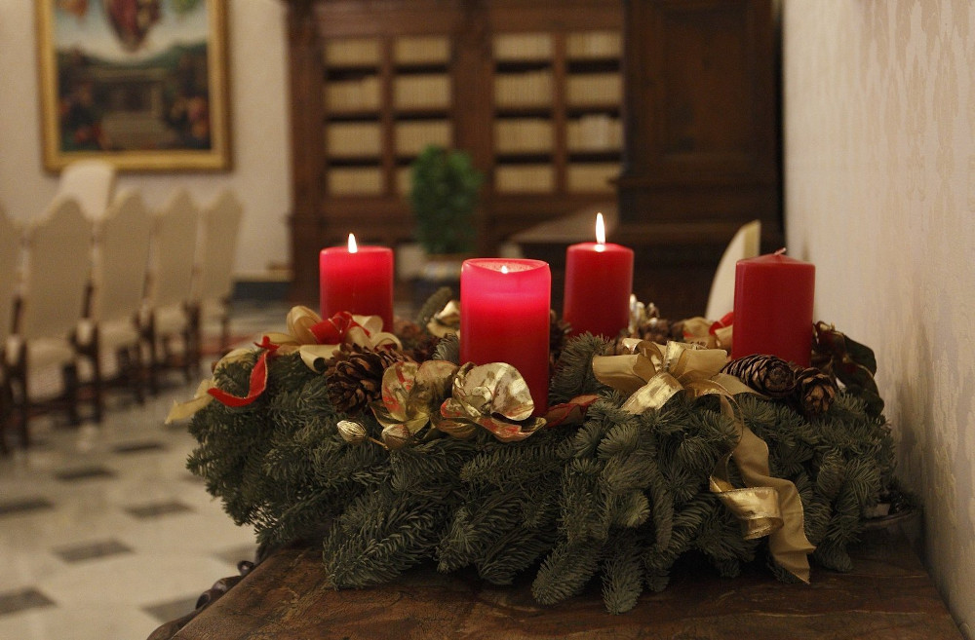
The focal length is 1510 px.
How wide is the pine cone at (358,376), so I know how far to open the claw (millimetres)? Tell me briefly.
The pine cone at (358,376) is roughly 62 mm across.
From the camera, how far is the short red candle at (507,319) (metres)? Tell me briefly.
The short red candle at (507,319) lies at roughly 1.190 m from the camera.
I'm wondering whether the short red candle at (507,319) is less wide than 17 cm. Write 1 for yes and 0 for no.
1
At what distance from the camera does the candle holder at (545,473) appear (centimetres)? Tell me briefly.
From where the picture was taken, the candle holder at (545,473) is about 117.1 cm away.
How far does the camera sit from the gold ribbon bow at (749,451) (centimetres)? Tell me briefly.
The gold ribbon bow at (749,451) is at a depth of 115.5 cm.
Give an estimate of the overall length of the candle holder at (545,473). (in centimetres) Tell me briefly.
Physically, the candle holder at (545,473) is about 56.0 cm in length.
